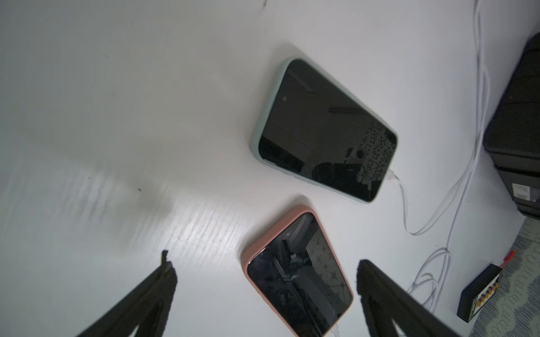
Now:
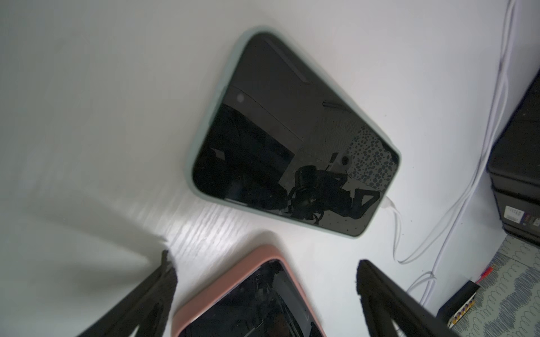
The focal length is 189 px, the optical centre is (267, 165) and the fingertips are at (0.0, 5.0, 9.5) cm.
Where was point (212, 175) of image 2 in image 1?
[268, 147]
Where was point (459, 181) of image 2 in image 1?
[459, 160]
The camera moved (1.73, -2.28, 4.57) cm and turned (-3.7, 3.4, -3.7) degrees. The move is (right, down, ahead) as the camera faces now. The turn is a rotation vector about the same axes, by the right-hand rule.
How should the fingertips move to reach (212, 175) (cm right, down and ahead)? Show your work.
Match in image 1: (268, 147)
Lens distortion: small
Corrected for the turn = (268, 147) rotated by (3.7, -3.4, 3.7) degrees = (258, 134)
Parallax in x = 258 - 212 = 46 px
Pixels from centre = 258 - 267 = -9 px
Depth = (focal length * move right - pixels from centre * move ahead) / parallax = (189 * 1.73 - (-9) * 4.57) / 46 = (326.97 - (-41.13)) / 46 = 368.1 / 46 = 8.0 cm
Right of the camera = (x - centre x) * depth / focal length = (212 - 267) * 8.0 / 189 = -2.3 cm
Down from the camera = (y - centre y) * depth / focal length = (175 - 165) * 8.0 / 189 = 0.4 cm
Offset = (right, down, depth) - fingertips = (-2.3, 0.4, 8.0) - (0.0, 5.0, 9.5) = (-2.3, -4.6, -1.5) cm
Between the fingers? no
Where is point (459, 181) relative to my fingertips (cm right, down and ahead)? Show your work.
Match in image 1: (459, 160)
Lens distortion: small
Corrected for the turn = (459, 160) rotated by (3.7, -3.4, 3.7) degrees = (438, 160)
Parallax in x = 438 - 459 = -21 px
Pixels from centre = 438 - 267 = 171 px
Depth = (focal length * move right - pixels from centre * move ahead) / parallax = (189 * 1.73 - 171 * 4.57) / (-21) = (326.97 - 781.47) / (-21) = -454.5 / (-21) = 21.6 cm
Right of the camera = (x - centre x) * depth / focal length = (459 - 267) * 21.6 / 189 = 21.9 cm
Down from the camera = (y - centre y) * depth / focal length = (181 - 165) * 21.6 / 189 = 1.8 cm
Offset = (right, down, depth) - fingertips = (21.9, 1.8, 21.6) - (0.0, 5.0, 9.5) = (21.9, -3.2, 12.1) cm
Between the fingers? no
